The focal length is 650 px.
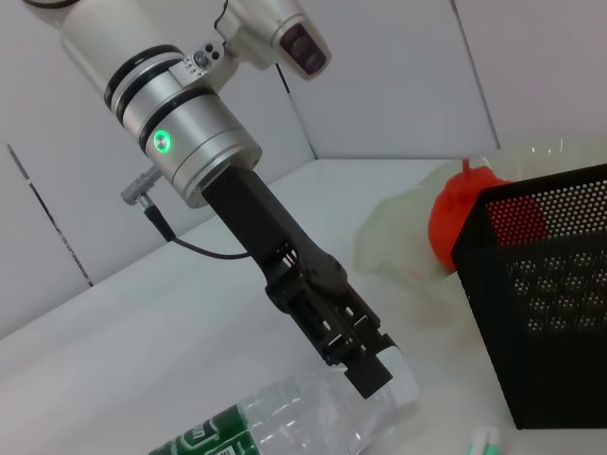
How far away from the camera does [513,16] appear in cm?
60.5

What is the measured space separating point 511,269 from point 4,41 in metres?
0.763

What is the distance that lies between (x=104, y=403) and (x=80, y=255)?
1.301ft

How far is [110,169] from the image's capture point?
923mm

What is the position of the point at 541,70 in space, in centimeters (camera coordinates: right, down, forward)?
(22.2, -14.7, 61.2)

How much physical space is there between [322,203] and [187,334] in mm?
280

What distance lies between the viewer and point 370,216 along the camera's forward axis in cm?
55.6

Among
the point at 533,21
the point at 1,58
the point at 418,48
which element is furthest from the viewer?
the point at 1,58

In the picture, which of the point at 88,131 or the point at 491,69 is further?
the point at 88,131

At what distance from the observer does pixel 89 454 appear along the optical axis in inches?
19.74

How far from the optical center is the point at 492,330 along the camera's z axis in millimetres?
321

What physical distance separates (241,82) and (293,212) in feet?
0.839

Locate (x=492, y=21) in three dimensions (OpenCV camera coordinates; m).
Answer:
(0.182, -0.197, 0.628)

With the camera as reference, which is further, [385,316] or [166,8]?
[166,8]

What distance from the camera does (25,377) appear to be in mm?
704

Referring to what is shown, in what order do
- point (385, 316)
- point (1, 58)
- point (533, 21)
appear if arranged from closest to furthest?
point (385, 316) → point (533, 21) → point (1, 58)

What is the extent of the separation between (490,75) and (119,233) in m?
0.561

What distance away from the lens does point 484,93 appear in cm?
68.6

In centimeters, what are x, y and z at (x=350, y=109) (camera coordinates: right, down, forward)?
(6.6, -16.5, 90.8)

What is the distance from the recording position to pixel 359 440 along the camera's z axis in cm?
38.2

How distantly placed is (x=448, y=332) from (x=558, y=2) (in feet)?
1.017

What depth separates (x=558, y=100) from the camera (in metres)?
0.614

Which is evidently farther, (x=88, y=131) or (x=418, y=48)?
(x=88, y=131)
